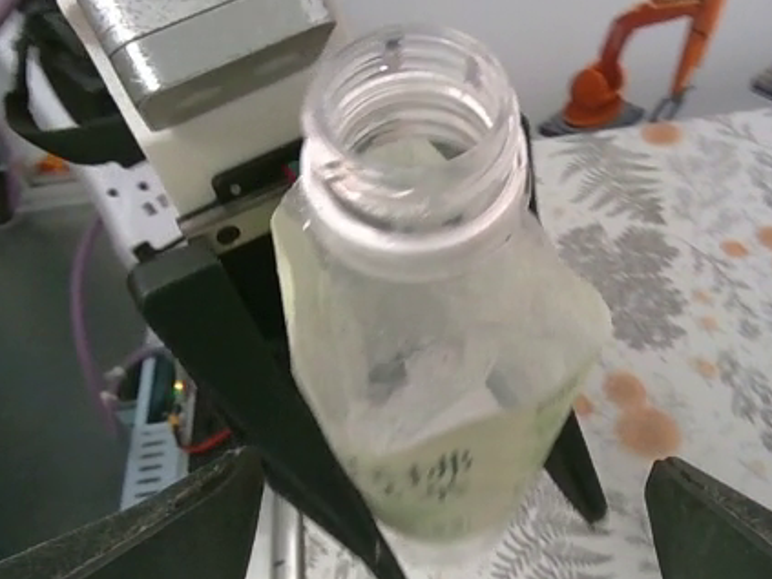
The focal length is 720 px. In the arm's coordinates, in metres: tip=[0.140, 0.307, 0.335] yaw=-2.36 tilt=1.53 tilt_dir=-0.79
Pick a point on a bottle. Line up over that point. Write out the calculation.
Bottle: pixel (446, 335)
Where the gripper would land: (451, 469)
Gap right in the picture: about 0.003 m
Gap up in the picture: about -0.006 m (measured in the arm's xy plane; from this camera angle, the point appears above the landing spot)
Picture right, in the arm's axes = (cos(yaw), sin(yaw)) = (cos(-2.36), sin(-2.36)) = (-0.710, -0.704)
Picture up, in the arm's axes = (-sin(yaw), cos(yaw)) = (0.704, -0.710)
Move = gap right * picture right + gap up * picture up = 0.003 * (-0.710, -0.704) + (-0.006) * (0.704, -0.710) = (-0.006, 0.002) m
Target = tip + move = (0.140, 0.307) + (-0.006, 0.002) = (0.134, 0.309) m
Length of the move = sqrt((-0.006)^2 + 0.002^2) = 0.006 m
Lined up to begin with (within 0.02 m)? 0.006 < 0.02, so yes
